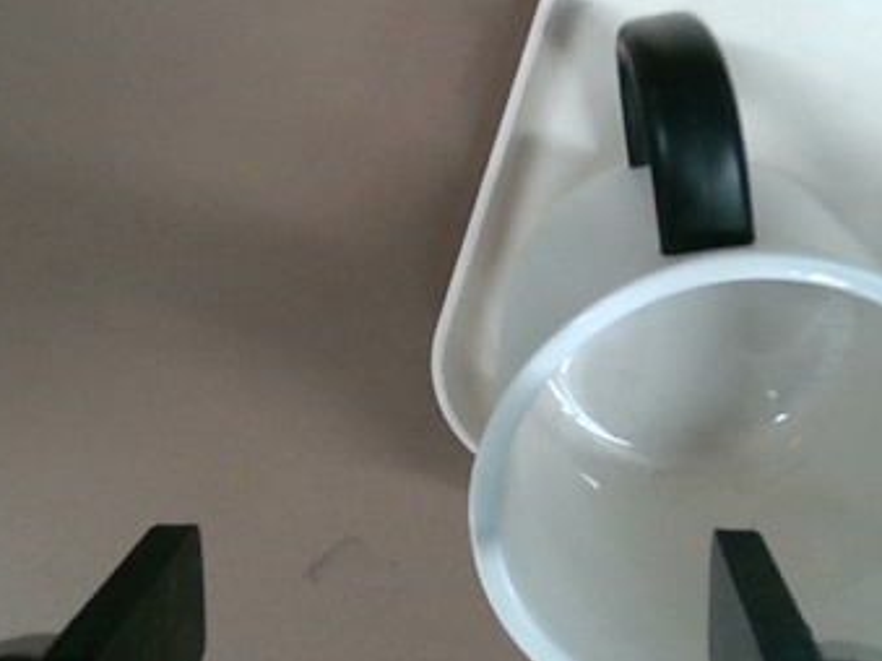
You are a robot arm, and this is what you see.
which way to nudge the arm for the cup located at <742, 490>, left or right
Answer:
Right, that's it.
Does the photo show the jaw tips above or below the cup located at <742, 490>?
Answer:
The jaw tips appear below the cup located at <742, 490> in the photo.
